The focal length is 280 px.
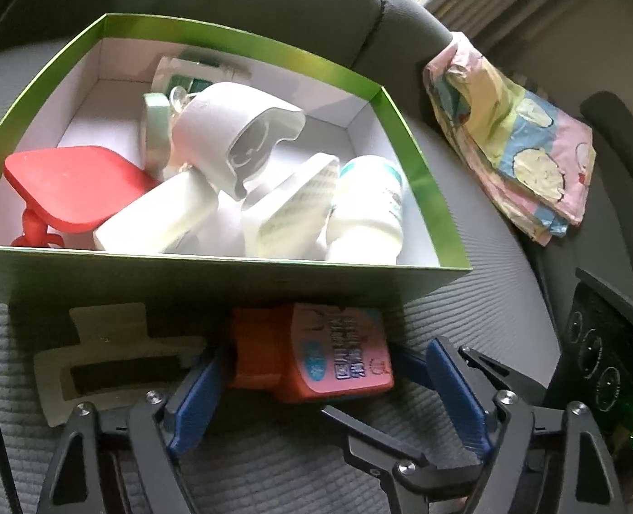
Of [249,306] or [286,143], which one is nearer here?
[249,306]

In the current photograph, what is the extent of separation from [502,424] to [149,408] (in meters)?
0.107

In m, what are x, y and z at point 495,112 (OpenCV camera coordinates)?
(0.463, -0.386, 0.551)

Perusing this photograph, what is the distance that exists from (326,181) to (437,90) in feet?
1.476

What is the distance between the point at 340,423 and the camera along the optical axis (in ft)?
0.329

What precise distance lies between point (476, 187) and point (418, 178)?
41.0 centimetres

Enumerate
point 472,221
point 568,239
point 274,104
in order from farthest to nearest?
point 568,239, point 472,221, point 274,104

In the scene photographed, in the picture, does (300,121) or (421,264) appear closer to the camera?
(300,121)

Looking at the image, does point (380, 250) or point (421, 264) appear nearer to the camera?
point (380, 250)

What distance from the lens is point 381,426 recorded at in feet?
0.508

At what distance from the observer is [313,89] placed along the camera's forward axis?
0.237 metres

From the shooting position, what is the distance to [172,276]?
3.34 inches

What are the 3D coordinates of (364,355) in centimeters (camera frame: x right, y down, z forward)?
(2.4, 5.0, 13.4)

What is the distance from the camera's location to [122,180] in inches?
4.70

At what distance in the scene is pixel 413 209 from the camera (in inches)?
8.28

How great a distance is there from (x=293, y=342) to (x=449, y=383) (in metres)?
0.068

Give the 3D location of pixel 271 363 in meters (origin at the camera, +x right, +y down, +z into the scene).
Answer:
(-0.021, 0.047, 0.117)

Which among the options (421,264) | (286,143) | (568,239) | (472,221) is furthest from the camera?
(568,239)

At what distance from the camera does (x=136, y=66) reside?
16.1cm

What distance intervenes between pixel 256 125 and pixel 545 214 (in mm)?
709

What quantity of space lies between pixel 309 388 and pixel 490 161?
685 mm

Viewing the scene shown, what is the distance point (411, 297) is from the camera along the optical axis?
187mm

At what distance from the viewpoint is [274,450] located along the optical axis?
0.394ft
